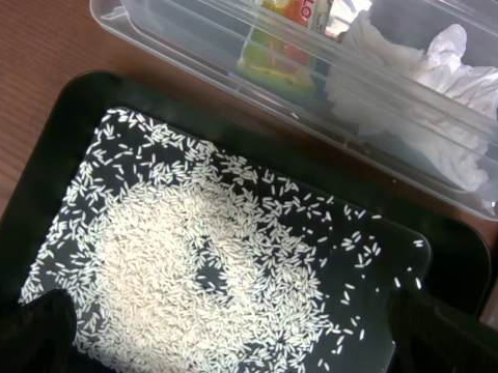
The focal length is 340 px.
- From the wrist cam's point of view, where is the white tissue relative to the gripper's aim, horizontally and vertically?
Options: left 14.8 cm, up 3.8 cm | right 14.8 cm, up 3.8 cm | right 14.8 cm, down 3.8 cm | left 14.8 cm, down 3.8 cm
- right 14.8 cm, up 3.8 cm
- Test item: indicate whether the black tray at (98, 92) is located left or right of the gripper.
Options: right | left
- left
- At what distance from the camera does the black tray appear?
Options: 14.4 cm | 21.8 cm | 9.4 cm
- 21.8 cm
